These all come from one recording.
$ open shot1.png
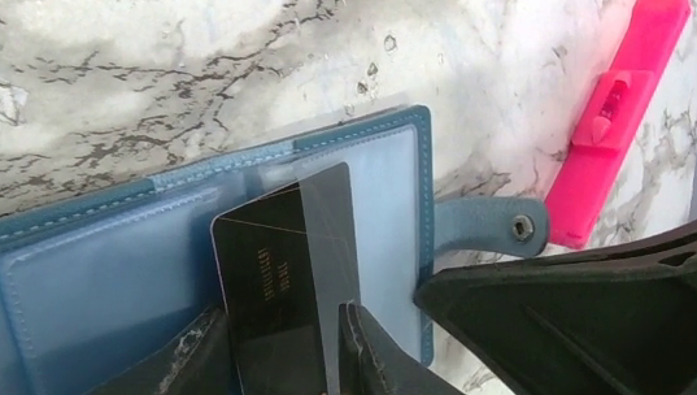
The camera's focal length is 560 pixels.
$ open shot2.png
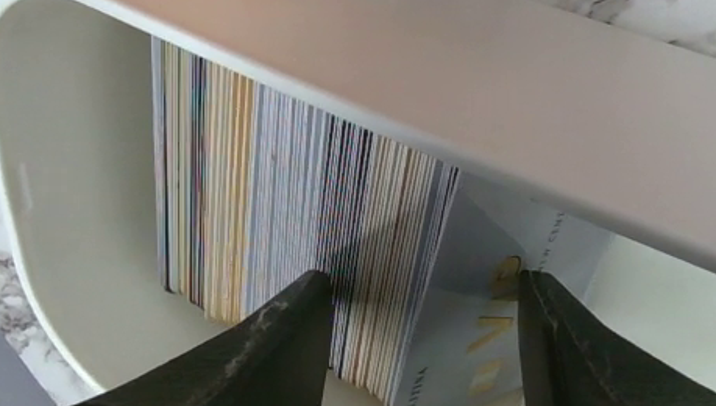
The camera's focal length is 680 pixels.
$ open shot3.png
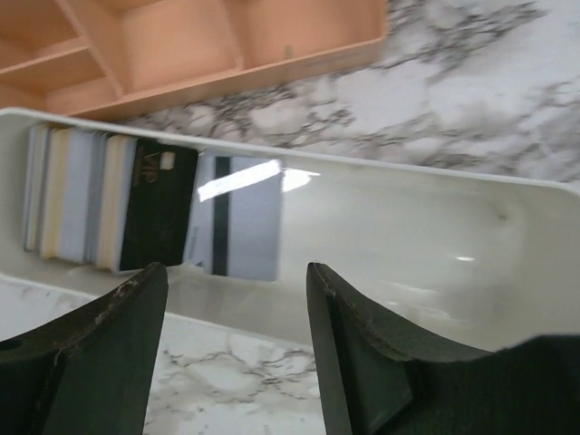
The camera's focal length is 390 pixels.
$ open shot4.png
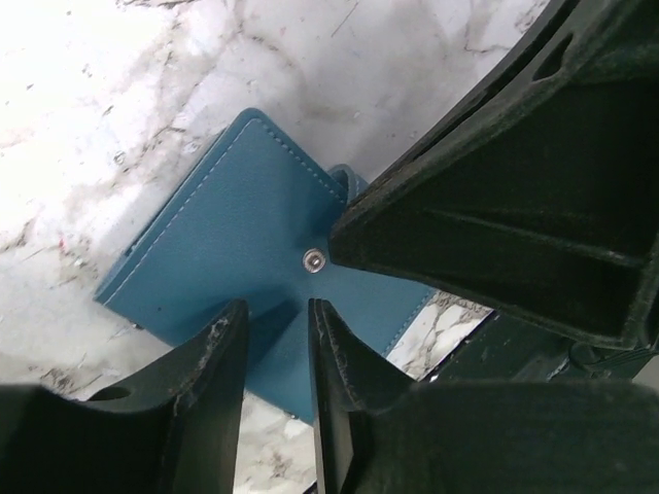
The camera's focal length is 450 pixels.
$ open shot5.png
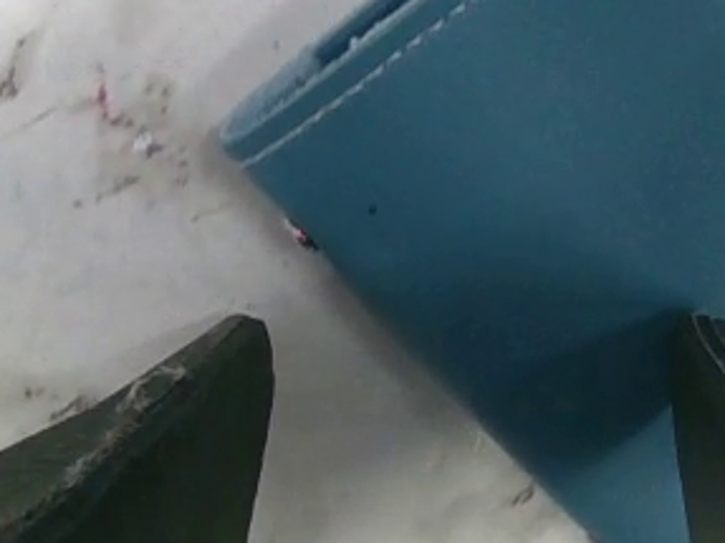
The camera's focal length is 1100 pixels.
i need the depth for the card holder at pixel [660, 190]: 5.4 in.
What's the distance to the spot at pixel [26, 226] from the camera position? 5.8 in.
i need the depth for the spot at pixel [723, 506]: 4.5 in.
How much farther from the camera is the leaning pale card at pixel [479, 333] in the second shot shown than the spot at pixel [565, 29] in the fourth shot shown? 2.5 in.
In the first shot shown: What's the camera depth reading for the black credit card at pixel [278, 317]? 6.0 in.
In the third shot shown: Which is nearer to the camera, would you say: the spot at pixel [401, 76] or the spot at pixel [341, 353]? The spot at pixel [341, 353].
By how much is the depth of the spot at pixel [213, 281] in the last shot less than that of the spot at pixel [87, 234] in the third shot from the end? 3.5 in.
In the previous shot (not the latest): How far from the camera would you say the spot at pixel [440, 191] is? 4.4 in.
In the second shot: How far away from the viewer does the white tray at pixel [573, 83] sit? 4.3 in.
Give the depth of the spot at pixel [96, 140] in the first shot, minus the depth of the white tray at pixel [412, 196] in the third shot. -5.4 in.
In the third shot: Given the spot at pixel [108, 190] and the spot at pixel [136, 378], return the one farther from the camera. The spot at pixel [108, 190].
